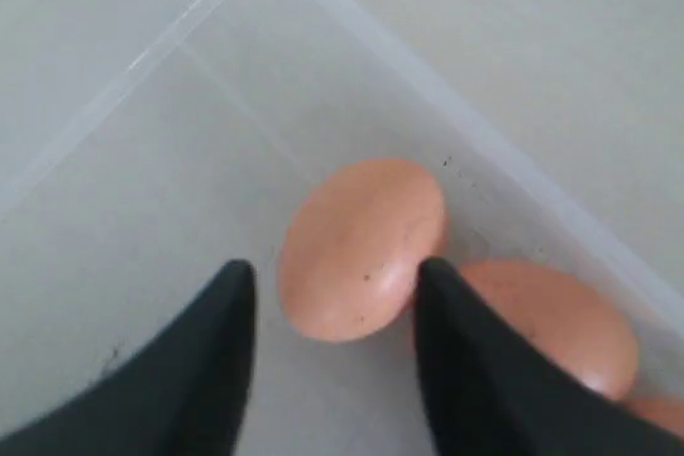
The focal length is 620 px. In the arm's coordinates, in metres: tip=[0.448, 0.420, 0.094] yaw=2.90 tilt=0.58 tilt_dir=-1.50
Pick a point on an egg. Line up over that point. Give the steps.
Egg: pixel (363, 230)
Spot straight below the gripper: (367, 291)
Gap right in the picture ≈ -0.001 m
Gap up in the picture ≈ 0.016 m
Picture right, in the arm's axes = (cos(yaw), sin(yaw)) = (cos(2.90), sin(2.90)) = (-0.971, 0.239)
Picture up, in the arm's axes = (-sin(yaw), cos(yaw)) = (-0.239, -0.971)
Move = gap right × picture right + gap up × picture up = -0.001 × (-0.971, 0.239) + 0.016 × (-0.239, -0.971) = (-0.003, -0.016) m
Target = tip + move = (0.448, 0.420) + (-0.003, -0.016) = (0.445, 0.404) m
Length of the move = √((-0.003)² + (-0.016)²) = 0.016 m
Lined up before the move (within 0.02 m)? 0.016 < 0.02, so yes
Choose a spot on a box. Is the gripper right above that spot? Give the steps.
Box: pixel (142, 113)
Spot straight below the gripper: (367, 291)
Gap right in the picture ≈ -0.090 m
Gap up in the picture ≈ 0.061 m
Picture right, in the arm's axes = (cos(yaw), sin(yaw)) = (cos(2.90), sin(2.90)) = (-0.971, 0.239)
Picture up, in the arm's axes = (-sin(yaw), cos(yaw)) = (-0.239, -0.971)
Move = gap right × picture right + gap up × picture up = -0.090 × (-0.971, 0.239) + 0.061 × (-0.239, -0.971) = (0.073, -0.081) m
Target = tip + move = (0.448, 0.420) + (0.073, -0.081) = (0.521, 0.339) m
Length of the move = √(0.073² + (-0.081)²) = 0.109 m
Lined up (within 0.02 m)? 0.109 ≥ 0.02, so no
